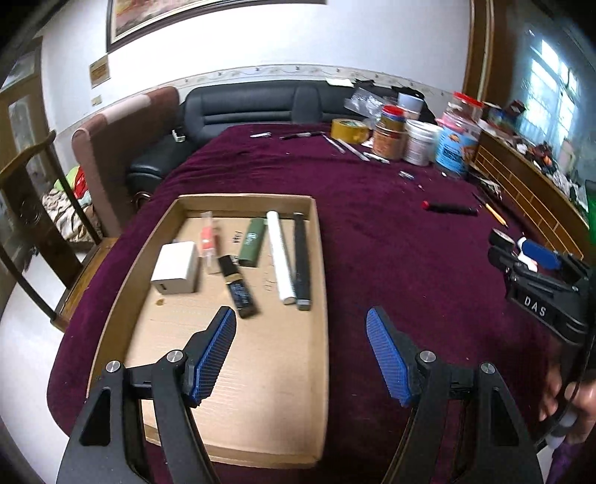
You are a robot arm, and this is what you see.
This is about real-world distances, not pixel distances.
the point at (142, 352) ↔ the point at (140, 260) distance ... 11cm.
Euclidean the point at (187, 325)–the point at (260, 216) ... 18cm.
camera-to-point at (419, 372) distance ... 6cm.
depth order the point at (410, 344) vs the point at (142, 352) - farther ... The point at (142, 352).
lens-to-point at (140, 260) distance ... 23cm.
